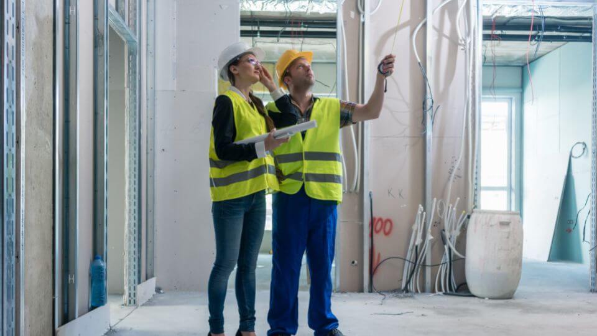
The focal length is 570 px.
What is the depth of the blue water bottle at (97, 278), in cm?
265.6
